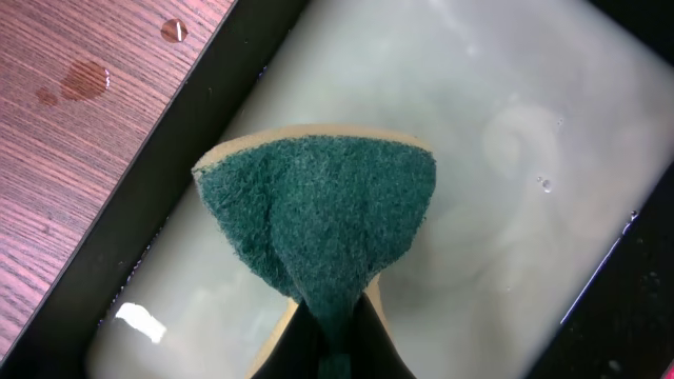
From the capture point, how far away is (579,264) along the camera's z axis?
153mm

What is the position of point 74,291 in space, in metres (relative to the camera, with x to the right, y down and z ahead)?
(-0.089, 0.034, 0.114)

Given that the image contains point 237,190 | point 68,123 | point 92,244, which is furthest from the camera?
point 68,123

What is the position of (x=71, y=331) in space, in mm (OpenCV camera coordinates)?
(-101, 53, 129)

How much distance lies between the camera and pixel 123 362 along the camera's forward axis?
146mm

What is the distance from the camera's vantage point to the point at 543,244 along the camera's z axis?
152mm

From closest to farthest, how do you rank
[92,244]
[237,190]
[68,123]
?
1. [237,190]
2. [92,244]
3. [68,123]

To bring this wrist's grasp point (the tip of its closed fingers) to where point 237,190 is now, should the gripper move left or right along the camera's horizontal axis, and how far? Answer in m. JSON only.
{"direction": "left", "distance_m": 0.021}

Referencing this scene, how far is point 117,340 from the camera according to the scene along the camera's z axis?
0.145 metres

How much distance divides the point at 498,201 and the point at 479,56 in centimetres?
6.4

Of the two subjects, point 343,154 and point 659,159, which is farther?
point 659,159

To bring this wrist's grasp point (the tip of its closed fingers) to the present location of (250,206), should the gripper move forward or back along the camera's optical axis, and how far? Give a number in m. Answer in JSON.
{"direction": "back", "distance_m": 0.019}

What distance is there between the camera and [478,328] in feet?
0.502

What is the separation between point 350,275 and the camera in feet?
0.257

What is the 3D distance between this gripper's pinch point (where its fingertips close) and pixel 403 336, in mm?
72

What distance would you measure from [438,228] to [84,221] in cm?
15.1

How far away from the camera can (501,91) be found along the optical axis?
14.8 cm

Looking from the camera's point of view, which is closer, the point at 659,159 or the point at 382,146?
the point at 382,146

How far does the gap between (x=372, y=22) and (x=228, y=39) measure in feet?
0.214

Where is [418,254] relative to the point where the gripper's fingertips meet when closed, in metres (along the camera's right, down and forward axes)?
(0.036, -0.006, 0.055)

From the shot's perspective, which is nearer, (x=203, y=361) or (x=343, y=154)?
(x=343, y=154)

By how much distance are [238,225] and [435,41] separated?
0.387ft

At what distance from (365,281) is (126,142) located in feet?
0.393

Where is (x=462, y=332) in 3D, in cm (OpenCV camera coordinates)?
(5.6, 6.4, 15.3)

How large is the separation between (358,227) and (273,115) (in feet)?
0.272

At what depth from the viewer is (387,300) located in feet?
0.494

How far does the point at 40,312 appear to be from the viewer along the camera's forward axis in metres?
0.105
